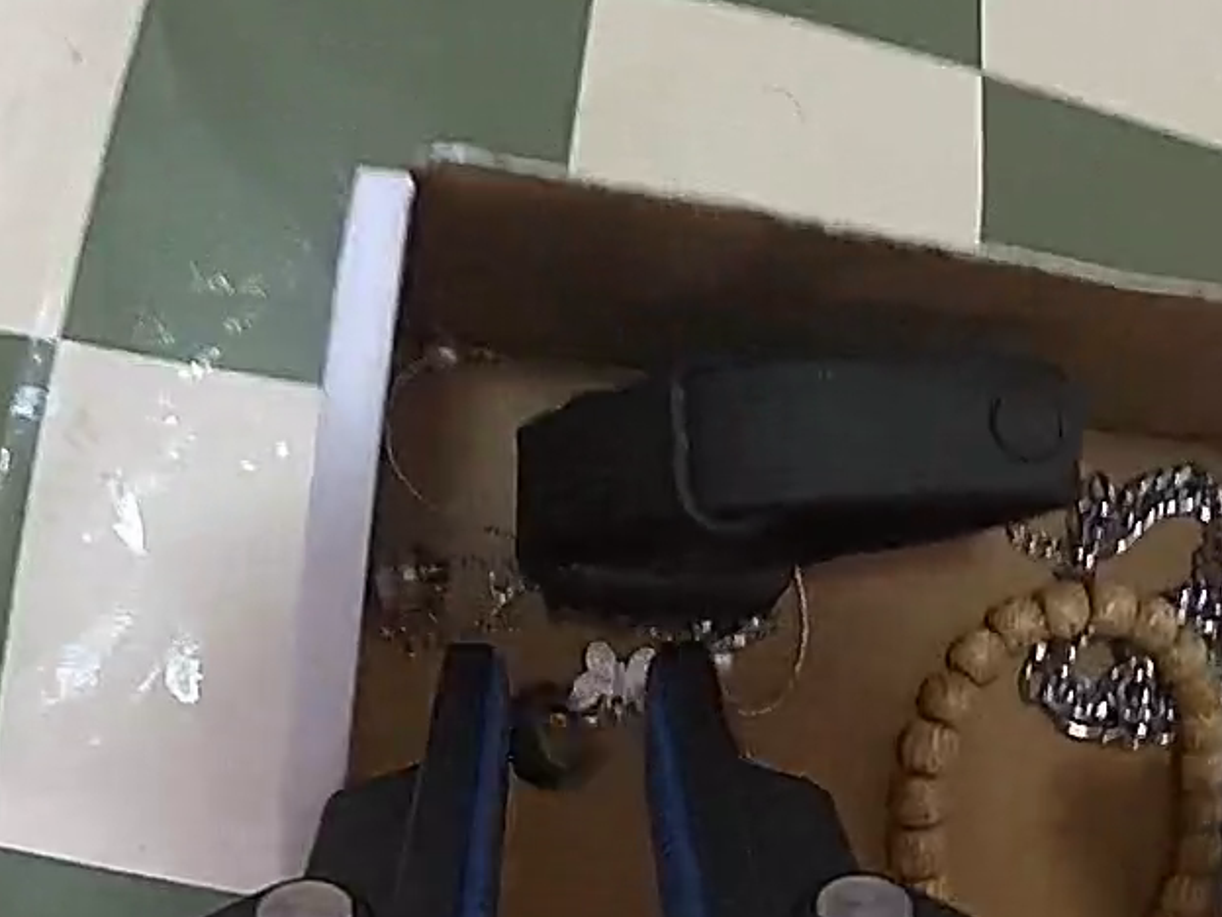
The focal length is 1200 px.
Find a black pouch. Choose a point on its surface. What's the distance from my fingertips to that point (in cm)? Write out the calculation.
Where the fingertips would meet: pixel (556, 676), depth ≈ 13.1 cm
Black pouch: pixel (798, 457), depth ≈ 13.5 cm
Forward = object depth - fingertip depth = 13.5 - 13.1 = 0.4 cm
Right of the fingertips ≈ 2.8 cm
Down from the fingertips ≈ -2.4 cm
Distance = √(forward² + right² + down²) = √(0.4² + 2.8² + (-2.4)²) = 3.7 cm
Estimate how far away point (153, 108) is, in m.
0.18
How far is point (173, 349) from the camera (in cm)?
17.4
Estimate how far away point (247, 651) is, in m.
0.17
